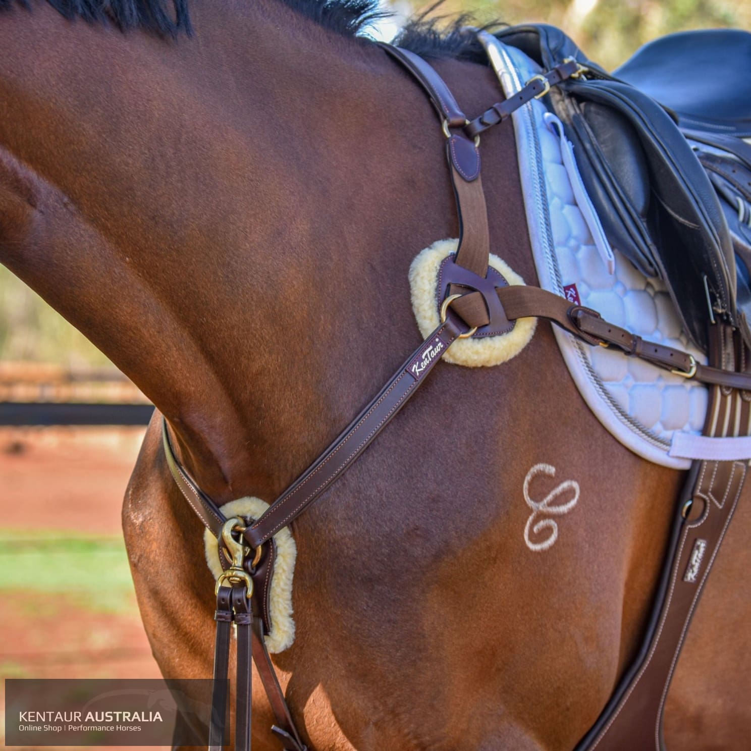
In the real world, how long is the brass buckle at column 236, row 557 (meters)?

Around 0.08m.

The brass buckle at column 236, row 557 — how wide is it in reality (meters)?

Around 0.03m.

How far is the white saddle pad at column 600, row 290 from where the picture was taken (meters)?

Around 1.30m.

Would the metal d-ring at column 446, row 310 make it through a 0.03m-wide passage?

No.

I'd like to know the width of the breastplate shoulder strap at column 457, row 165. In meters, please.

Around 0.03m.

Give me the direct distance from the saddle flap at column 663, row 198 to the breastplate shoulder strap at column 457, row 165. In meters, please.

Around 0.23m.

